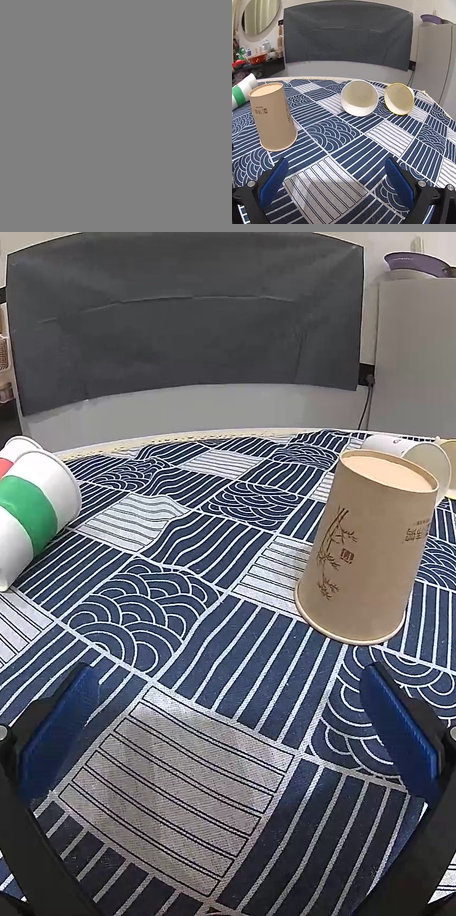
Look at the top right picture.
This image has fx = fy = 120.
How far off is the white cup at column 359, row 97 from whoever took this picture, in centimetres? 24.3
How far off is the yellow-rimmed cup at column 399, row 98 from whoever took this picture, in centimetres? 25.0
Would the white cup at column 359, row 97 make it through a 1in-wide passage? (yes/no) no
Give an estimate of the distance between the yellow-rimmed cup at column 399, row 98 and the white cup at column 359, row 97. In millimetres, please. 101
